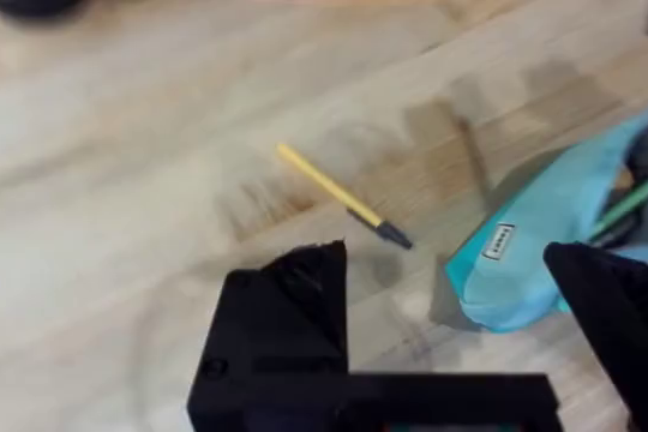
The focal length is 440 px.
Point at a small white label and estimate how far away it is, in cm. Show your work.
Pixel: (497, 245)
Opposite edges: (489, 258), (506, 224)
Size in pixels = √((506 - 489)² + (258 - 224)²) = 38 px
True size ≈ 3.2 cm
Distance = focal length · true size / size in pixels = 440 · 3.2 / 38 = 37.1 cm
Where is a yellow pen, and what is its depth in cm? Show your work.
Pixel: (388, 232)
Opposite edges: (278, 148), (409, 248)
Size in pixels = √((409 - 278)² + (248 - 148)²) = 165 px
True size ≈ 14.5 cm
Distance = focal length · true size / size in pixels = 440 · 14.5 / 165 = 38.7 cm
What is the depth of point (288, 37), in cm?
41.2
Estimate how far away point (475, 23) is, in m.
0.44
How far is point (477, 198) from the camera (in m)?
0.40
